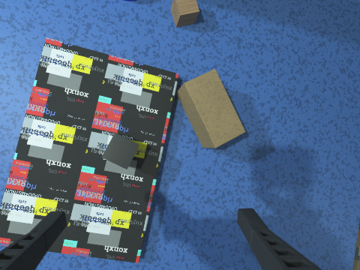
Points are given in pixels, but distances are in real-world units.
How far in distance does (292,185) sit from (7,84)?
0.419m

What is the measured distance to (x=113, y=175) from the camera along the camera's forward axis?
0.791ft

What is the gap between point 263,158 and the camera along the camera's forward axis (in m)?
0.306

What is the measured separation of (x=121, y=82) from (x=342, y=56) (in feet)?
1.182

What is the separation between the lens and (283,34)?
322 mm

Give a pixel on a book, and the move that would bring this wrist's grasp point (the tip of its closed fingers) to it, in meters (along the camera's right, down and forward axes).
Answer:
(76, 145), offset (-0.110, -0.037, 0.113)

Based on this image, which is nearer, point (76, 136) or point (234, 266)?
point (76, 136)

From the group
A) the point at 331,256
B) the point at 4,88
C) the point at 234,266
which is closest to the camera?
the point at 4,88

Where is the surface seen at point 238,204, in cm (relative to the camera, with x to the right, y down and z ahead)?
(8.4, 10.1, 29.4)

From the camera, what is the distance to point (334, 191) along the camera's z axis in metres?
0.331

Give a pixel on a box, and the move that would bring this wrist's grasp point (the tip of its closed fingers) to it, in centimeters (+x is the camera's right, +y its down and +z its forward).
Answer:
(210,110), offset (5.3, -7.9, 11.7)

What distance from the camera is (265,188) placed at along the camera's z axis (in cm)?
30.5

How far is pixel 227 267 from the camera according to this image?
0.940ft

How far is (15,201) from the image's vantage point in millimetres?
215

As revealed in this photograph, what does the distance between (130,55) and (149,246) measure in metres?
0.261

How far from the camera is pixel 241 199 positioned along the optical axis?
29.6 centimetres

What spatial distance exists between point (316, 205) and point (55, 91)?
40.6 cm

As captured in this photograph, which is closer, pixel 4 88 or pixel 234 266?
pixel 4 88

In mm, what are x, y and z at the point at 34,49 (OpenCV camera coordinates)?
(-187, -110, 240)

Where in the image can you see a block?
[121, 151]
